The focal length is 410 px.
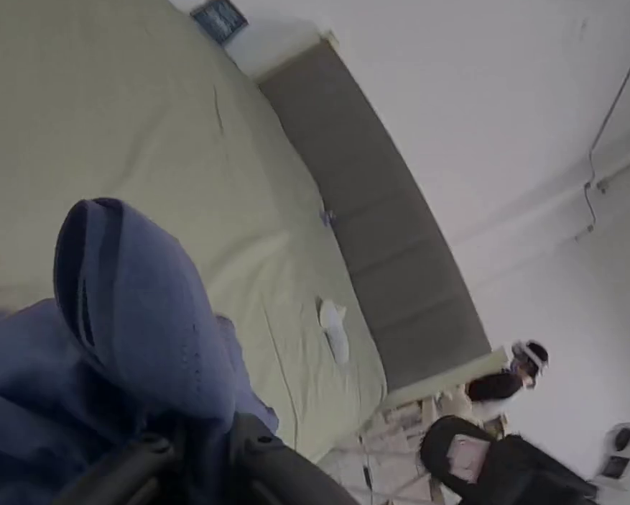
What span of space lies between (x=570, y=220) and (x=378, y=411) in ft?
16.872

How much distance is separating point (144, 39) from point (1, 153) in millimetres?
479

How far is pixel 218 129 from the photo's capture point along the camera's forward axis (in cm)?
74.2

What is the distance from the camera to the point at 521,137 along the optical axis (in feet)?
9.898

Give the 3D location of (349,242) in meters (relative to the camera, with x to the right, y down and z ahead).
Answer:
(0.096, -0.028, 1.127)

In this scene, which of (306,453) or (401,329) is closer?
(306,453)

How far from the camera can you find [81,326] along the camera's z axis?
7.8 centimetres

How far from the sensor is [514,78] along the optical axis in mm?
2165

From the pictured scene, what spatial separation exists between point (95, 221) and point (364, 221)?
1.069m

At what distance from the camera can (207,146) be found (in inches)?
25.91

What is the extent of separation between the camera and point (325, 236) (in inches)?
41.87

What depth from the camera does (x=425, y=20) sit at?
152.4 cm

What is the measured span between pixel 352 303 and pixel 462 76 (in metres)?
1.572

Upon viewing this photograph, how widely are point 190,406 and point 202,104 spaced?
74.1cm

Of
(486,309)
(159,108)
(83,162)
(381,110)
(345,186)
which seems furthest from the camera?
(486,309)

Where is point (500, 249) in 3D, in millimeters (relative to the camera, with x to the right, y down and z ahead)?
(2433, -36, 5062)

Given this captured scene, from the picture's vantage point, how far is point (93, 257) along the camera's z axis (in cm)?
7.9

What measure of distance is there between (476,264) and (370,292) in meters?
4.449

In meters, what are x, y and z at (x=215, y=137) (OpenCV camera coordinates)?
(-0.177, -0.215, 0.717)

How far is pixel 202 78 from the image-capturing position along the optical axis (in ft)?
2.650

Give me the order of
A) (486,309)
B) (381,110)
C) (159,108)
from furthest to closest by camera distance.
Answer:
1. (486,309)
2. (381,110)
3. (159,108)

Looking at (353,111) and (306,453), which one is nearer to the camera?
(306,453)

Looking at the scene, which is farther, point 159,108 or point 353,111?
point 353,111
